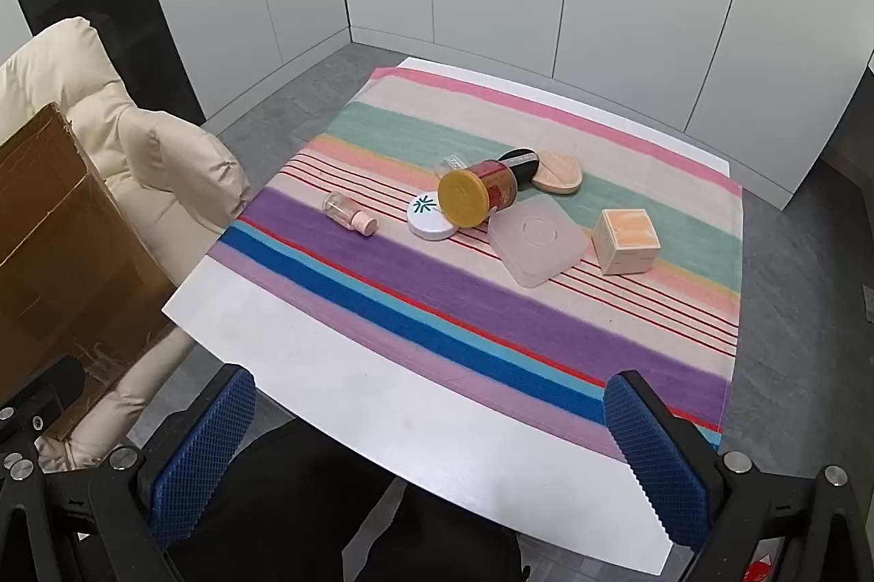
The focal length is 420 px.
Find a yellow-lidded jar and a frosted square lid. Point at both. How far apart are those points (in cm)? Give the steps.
Yellow-lidded jar: pixel (476, 192), depth ≈ 38.0 cm
Frosted square lid: pixel (537, 242), depth ≈ 39.2 cm
Gap in the image plane ≈ 7.6 cm
Depth gap = 39.2 − 38.0 = 1.2 cm
Total distance = √(gap in the image plane² + depth gap²) = √(7.6² + 1.2²) = 7.7 cm
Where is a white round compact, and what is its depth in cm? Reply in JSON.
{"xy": [431, 223], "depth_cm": 41.9}
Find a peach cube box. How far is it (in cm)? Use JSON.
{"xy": [626, 240], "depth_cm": 36.2}
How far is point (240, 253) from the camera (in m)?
0.426
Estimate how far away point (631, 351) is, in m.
0.344
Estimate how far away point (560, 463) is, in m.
0.292
